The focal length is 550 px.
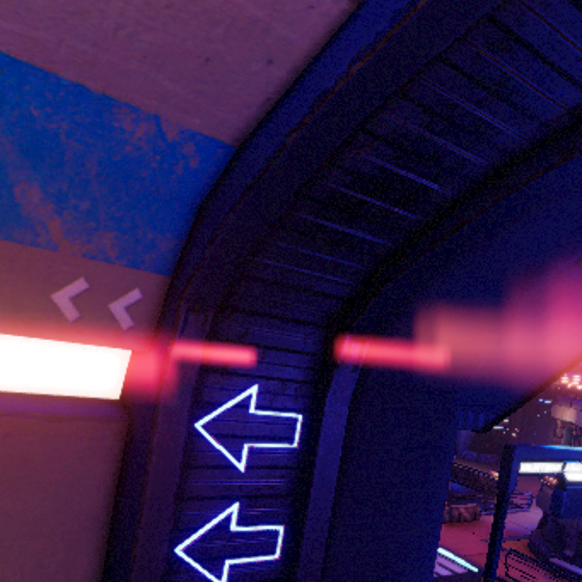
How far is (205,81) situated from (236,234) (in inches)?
50.8

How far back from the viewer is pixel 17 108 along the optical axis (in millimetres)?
4111

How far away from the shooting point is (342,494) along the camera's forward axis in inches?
279

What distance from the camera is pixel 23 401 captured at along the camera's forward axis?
554cm

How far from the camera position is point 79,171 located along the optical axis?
4671mm

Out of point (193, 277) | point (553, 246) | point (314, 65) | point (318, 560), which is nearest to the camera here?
point (314, 65)

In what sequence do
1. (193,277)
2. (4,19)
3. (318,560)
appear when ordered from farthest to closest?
(318,560)
(193,277)
(4,19)

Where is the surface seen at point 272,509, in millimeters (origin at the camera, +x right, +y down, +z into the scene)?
(-233, 2690, 6409)

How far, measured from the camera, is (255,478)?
20.6 ft

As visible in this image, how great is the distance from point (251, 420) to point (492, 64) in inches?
167

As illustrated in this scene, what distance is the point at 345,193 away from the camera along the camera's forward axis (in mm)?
5151

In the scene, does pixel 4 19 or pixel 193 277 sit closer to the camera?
pixel 4 19

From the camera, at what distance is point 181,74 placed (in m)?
4.07

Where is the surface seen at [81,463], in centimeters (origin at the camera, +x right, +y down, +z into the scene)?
(-225, 187, 567)

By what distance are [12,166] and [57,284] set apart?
1.11 m

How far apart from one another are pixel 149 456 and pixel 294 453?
77.4 inches

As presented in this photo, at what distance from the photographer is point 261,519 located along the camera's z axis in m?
6.33

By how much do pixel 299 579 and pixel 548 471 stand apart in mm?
8048

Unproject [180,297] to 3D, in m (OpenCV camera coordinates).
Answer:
(-1.08, 0.09, 5.33)

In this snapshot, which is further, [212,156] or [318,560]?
[318,560]

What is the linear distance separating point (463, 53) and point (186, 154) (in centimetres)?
226

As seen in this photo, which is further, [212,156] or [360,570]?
[360,570]

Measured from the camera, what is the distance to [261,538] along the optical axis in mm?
6330
